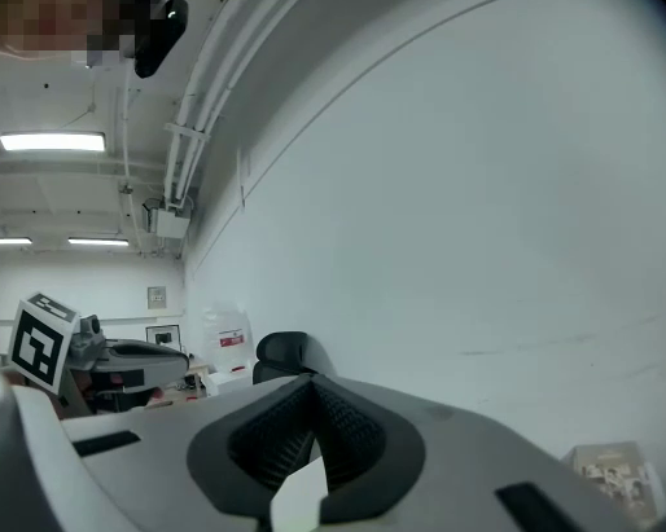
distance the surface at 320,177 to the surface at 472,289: 74cm
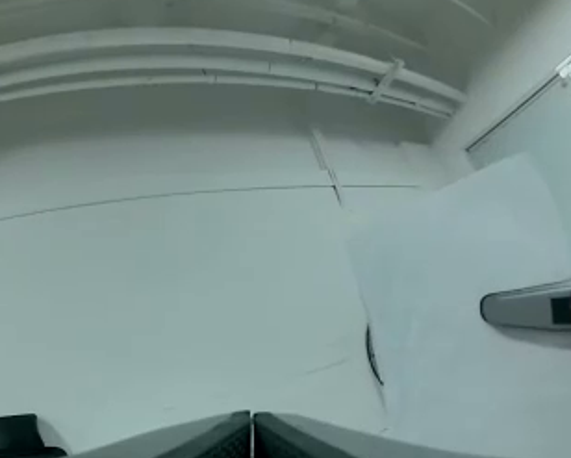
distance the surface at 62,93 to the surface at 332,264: 229cm
